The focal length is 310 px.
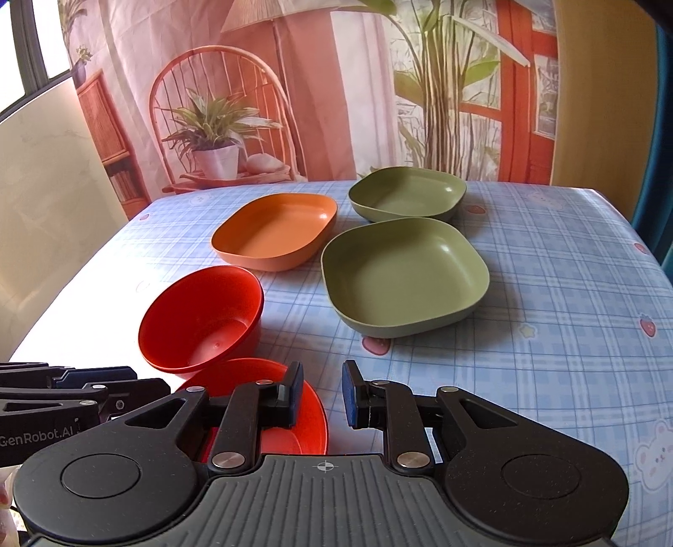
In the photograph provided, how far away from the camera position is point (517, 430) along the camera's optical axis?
0.198 ft

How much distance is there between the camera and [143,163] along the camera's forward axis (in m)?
0.757

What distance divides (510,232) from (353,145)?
1.174 ft

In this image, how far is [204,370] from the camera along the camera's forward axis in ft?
0.634

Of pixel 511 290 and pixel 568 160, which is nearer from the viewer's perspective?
pixel 511 290

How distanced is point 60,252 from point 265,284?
106.5 centimetres

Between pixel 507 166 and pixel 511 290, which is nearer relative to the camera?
pixel 511 290

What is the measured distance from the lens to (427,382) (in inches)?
8.79

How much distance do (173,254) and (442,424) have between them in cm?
44.9

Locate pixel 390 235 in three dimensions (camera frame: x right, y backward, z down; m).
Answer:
(0.073, -0.334, -0.064)

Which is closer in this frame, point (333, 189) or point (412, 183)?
point (412, 183)

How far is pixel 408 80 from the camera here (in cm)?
43.9

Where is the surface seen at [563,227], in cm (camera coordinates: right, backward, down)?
(32.2, -32.7, -9.1)

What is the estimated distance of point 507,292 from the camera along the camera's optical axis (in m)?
0.269

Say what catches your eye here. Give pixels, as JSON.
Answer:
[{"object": "single red bowl", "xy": [313, 419]}]

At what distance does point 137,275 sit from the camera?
1.380 feet

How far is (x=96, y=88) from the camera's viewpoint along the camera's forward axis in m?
0.585

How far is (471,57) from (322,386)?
53.1 cm
